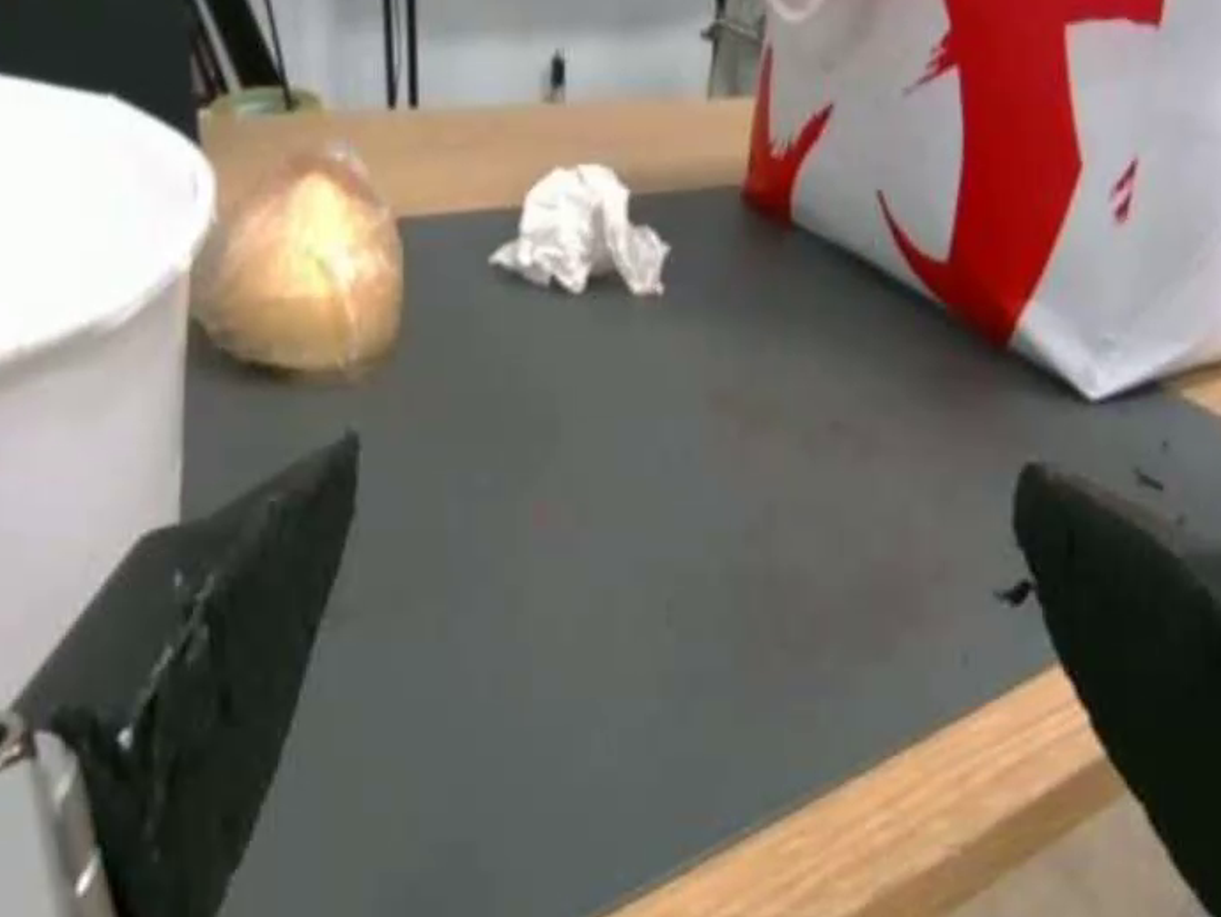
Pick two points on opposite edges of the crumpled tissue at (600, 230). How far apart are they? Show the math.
Real size ~ 8.0 cm
Endpoints: (518, 218), (665, 240)
Size in pixels = sqrt((665 - 518)**2 + (240 - 218)**2) = 149 px
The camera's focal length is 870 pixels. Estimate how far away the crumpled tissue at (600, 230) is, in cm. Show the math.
Distance from the camera = focal length * real size / size in pixels = 870 * 8.0 / 149 = 46.7 cm
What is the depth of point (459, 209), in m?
0.555
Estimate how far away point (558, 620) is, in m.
0.269
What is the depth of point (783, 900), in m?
0.204
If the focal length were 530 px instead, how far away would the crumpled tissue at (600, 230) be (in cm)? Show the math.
Distance from the camera = focal length * real size / size in pixels = 530 * 8.0 / 149 = 28.5 cm
